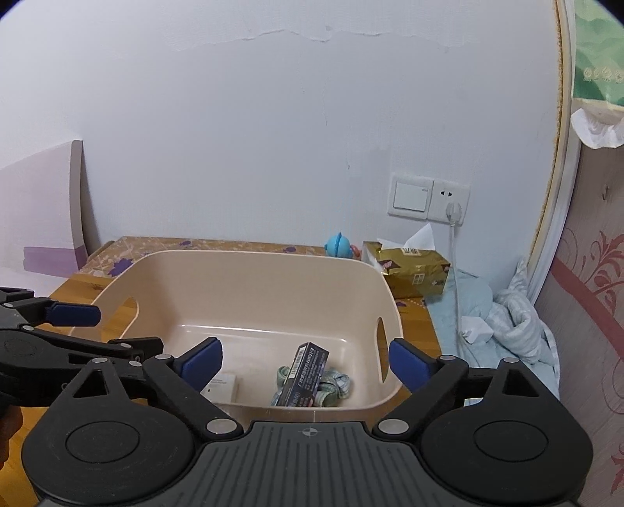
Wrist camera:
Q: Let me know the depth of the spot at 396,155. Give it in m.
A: Depth: 0.518 meters.
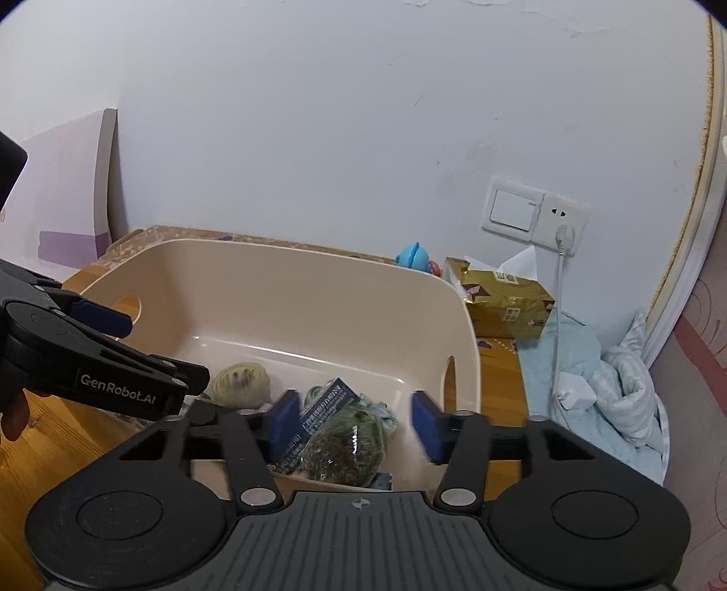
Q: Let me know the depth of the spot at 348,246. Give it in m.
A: Depth: 0.583 meters.
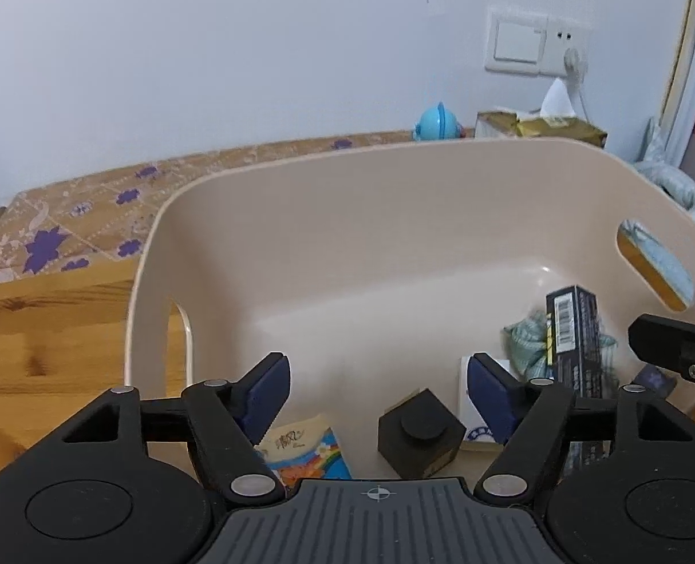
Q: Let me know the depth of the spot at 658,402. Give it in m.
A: Depth: 0.076 meters.
